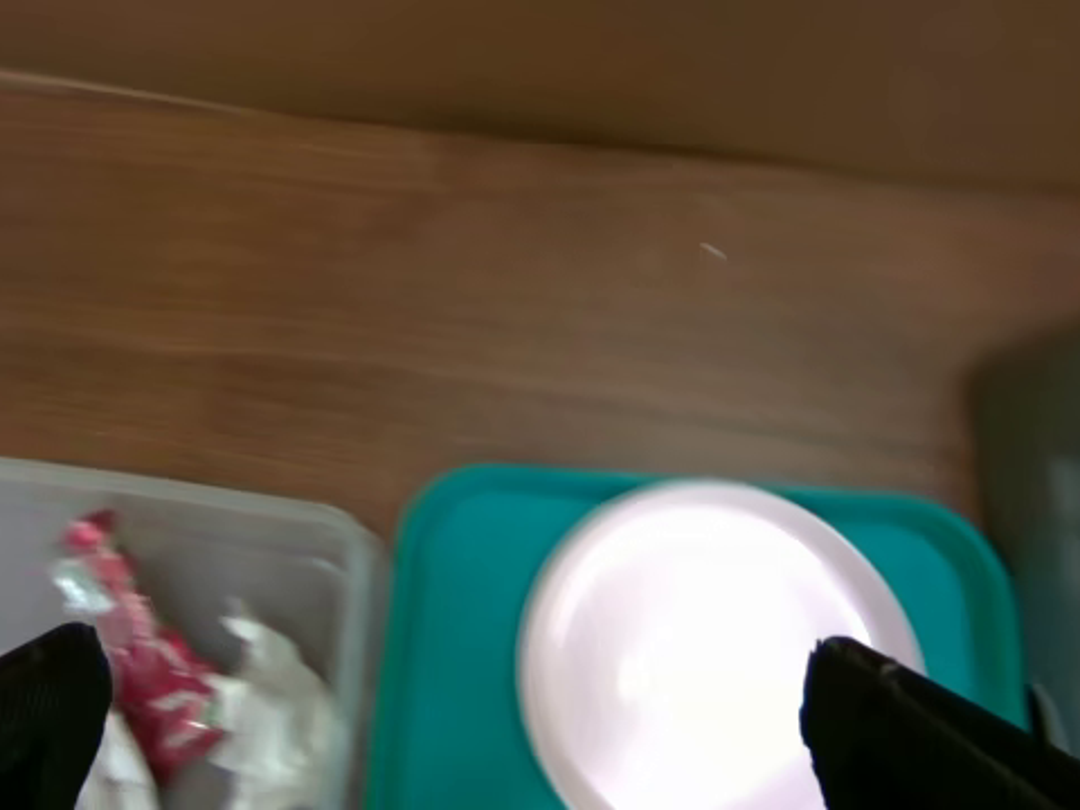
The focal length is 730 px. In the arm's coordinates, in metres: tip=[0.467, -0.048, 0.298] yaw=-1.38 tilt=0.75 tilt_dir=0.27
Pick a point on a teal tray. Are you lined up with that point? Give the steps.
Teal tray: pixel (493, 516)
Where the gripper would land if it went straight down: (498, 639)
Error right in the picture ≈ -0.003 m
Error up in the picture ≈ 0.066 m
Picture right, in the arm's axes = (cos(yaw), sin(yaw)) = (cos(-1.38), sin(-1.38)) = (0.190, -0.982)
Picture up, in the arm's axes = (-sin(yaw), cos(yaw)) = (0.982, 0.190)
Move = error right * picture right + error up * picture up = -0.003 * (0.190, -0.982) + 0.066 * (0.982, 0.190) = (0.064, 0.015) m
Goal = tip + move = (0.467, -0.048) + (0.064, 0.015) = (0.531, -0.033) m
Distance to move = sqrt(0.064^2 + 0.015^2) = 0.066 m
Lined up (within 0.02 m)? 0.066 >= 0.02, so no
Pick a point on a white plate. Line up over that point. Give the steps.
White plate: pixel (705, 577)
Where the gripper would land if it went straight down: (498, 639)
Error right in the picture ≈ 0.107 m
Error up in the picture ≈ 0.031 m
Picture right, in the arm's axes = (cos(yaw), sin(yaw)) = (cos(-1.38), sin(-1.38)) = (0.190, -0.982)
Picture up, in the arm's axes = (-sin(yaw), cos(yaw)) = (0.982, 0.190)
Move = error right * picture right + error up * picture up = 0.107 * (0.190, -0.982) + 0.031 * (0.982, 0.190) = (0.051, -0.099) m
Goal = tip + move = (0.467, -0.048) + (0.051, -0.099) = (0.518, -0.147) m
Distance to move = sqrt(0.051^2 + (-0.099)^2) = 0.111 m
Lined up before the move (within 0.02 m)? 0.111 >= 0.02, so no
